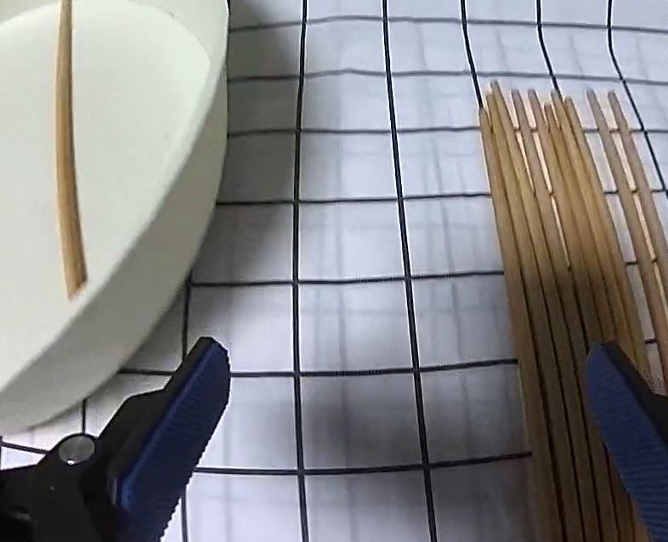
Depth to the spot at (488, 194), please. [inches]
9.2 inches
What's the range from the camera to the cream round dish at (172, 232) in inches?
6.6 inches
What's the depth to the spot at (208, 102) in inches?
6.4 inches
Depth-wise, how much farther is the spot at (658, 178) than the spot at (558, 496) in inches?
2.1 inches
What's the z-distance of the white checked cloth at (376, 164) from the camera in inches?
9.6 inches
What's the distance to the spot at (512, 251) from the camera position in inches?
8.7 inches
